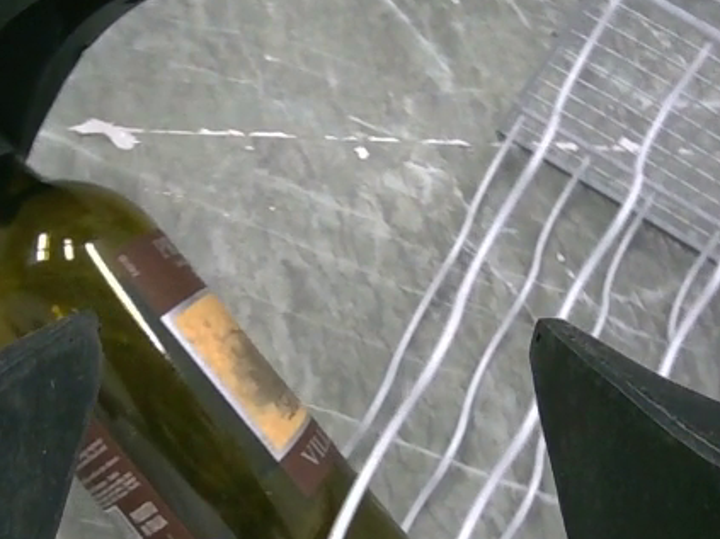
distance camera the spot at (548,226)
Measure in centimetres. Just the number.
40.5
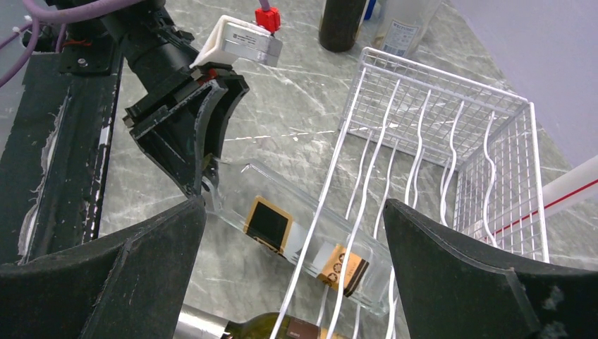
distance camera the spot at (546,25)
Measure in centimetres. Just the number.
53.0
